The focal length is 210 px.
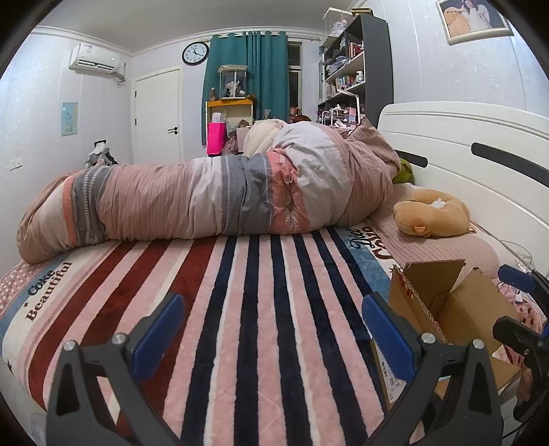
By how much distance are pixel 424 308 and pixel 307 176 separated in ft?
1.595

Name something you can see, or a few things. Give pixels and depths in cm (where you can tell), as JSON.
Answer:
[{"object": "bare blanket", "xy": [240, 292], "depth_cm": 44.6}, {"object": "box", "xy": [457, 308]}, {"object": "rolled pink-and-grey duvet", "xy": [212, 192], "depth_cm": 57.6}, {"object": "white headboard", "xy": [463, 144]}]

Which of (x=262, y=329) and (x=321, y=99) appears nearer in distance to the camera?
(x=262, y=329)

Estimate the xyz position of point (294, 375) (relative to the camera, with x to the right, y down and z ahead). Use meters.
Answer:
(0.032, 0.218, 0.268)

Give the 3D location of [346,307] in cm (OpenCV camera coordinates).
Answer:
(15.0, 15.5, 39.9)

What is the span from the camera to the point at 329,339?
32.8 cm

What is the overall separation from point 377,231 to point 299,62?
2915mm

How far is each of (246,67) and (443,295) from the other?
2.956 m

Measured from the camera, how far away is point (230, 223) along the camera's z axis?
61.7 cm

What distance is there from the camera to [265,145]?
173.3 centimetres

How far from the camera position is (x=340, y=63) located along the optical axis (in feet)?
4.901

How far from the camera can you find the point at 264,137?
69.94 inches

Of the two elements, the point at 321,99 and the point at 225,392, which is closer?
the point at 225,392

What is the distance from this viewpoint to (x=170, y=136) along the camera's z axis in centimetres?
263.0

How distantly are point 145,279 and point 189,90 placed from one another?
299.7cm

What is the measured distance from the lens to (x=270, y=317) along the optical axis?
37.9 centimetres

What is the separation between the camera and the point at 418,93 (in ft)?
2.931

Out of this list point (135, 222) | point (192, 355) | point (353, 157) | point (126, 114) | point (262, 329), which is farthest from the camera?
point (126, 114)
